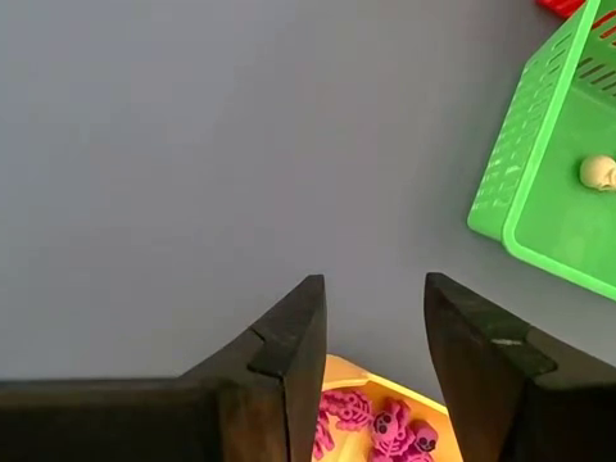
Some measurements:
From the camera's view, which side of the gripper, left or right, is opposite the side the cream skull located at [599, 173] is on?
Answer:
Left
Which vertical edge of the frame is not the closest one to the cream skull, left or right?
Answer:
Left
